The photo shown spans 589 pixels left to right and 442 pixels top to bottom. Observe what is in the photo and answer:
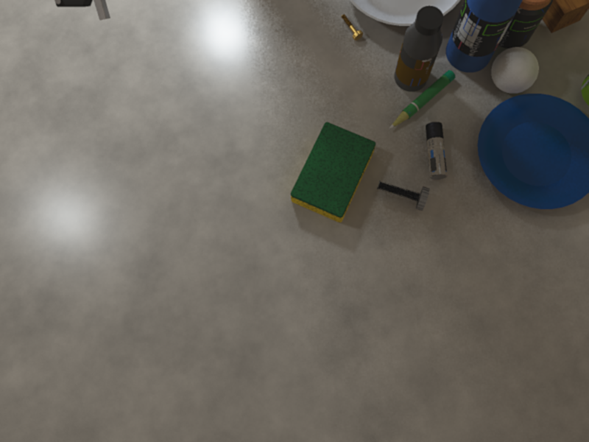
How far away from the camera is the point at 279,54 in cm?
83.5

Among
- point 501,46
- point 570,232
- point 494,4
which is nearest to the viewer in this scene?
point 494,4

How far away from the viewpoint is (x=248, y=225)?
0.772m

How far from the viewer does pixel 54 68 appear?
83.6 cm

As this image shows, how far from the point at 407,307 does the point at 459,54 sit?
328 millimetres

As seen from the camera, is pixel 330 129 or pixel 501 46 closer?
pixel 330 129

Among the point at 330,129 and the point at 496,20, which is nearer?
the point at 496,20

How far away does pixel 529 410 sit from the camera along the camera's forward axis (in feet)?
2.317

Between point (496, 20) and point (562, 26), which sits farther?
point (562, 26)

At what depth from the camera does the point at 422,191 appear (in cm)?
75.1

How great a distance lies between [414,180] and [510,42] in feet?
0.734

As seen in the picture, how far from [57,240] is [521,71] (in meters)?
0.607

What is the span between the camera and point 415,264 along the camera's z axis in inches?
29.70

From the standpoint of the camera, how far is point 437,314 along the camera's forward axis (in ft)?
2.420

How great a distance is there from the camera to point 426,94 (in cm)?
79.9

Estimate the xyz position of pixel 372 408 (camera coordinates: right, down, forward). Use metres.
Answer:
(0.089, 0.213, 0.711)

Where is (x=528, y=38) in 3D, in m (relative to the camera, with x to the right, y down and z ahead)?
(0.306, -0.238, 0.813)

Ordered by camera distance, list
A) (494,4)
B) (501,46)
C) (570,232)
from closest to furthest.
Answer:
(494,4) → (570,232) → (501,46)

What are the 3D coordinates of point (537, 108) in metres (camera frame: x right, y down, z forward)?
(0.309, -0.143, 0.794)

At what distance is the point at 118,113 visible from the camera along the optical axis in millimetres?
816

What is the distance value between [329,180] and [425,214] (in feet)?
0.419

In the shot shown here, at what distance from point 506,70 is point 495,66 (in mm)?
17

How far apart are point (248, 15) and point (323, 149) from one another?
233 millimetres
